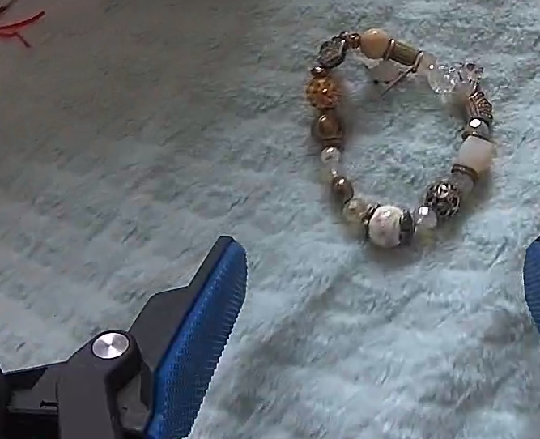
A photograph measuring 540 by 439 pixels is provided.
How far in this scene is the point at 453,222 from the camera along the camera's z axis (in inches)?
5.31

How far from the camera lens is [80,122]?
0.20m

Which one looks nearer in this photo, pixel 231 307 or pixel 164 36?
pixel 231 307

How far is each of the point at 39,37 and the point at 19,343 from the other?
15.2cm

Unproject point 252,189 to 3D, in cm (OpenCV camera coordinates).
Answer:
(-0.6, -1.0, 16.0)

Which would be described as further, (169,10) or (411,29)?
(169,10)

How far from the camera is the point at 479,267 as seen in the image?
128 millimetres

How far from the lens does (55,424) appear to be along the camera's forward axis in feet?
0.26

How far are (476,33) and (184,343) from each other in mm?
135

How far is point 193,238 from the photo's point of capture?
161mm

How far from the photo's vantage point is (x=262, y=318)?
0.14 meters

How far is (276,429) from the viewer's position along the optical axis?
0.13 m

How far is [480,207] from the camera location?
0.13 m

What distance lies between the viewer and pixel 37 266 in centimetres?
18.1

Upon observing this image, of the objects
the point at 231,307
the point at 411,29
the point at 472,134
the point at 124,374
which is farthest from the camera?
the point at 411,29

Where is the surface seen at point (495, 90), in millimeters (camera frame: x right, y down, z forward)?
(70, -40, 142)

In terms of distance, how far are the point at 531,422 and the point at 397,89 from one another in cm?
11.0

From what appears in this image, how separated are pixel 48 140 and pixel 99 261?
0.07 metres

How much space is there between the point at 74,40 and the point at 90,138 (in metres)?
0.06

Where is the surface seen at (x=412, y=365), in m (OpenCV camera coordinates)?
(0.036, 0.040, 0.126)

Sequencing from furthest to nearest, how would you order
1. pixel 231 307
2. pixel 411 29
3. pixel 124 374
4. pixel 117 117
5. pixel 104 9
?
pixel 104 9
pixel 117 117
pixel 411 29
pixel 231 307
pixel 124 374

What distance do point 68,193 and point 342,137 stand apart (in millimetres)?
109

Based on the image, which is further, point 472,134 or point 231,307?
point 472,134
